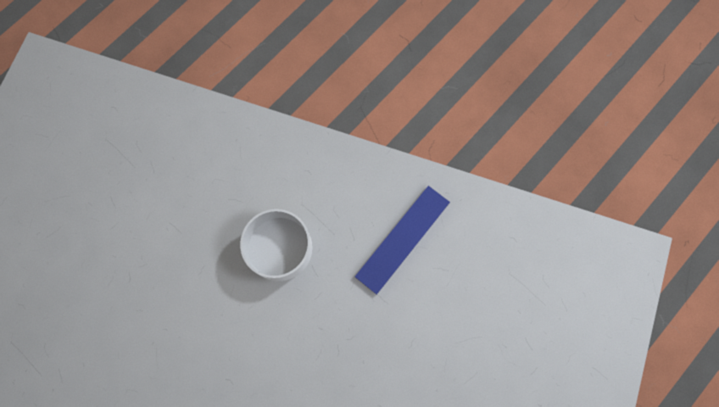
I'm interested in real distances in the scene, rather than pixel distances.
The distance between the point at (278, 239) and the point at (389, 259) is 77 mm.
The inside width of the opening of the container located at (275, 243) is 42 mm.
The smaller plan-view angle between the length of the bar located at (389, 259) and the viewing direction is 40 degrees.
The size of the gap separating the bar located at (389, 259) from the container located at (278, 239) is 33 mm.
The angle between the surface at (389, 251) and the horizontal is 0 degrees.
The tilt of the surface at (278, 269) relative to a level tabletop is 0 degrees.
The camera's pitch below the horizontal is 76 degrees.
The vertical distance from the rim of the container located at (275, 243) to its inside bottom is 20 mm.
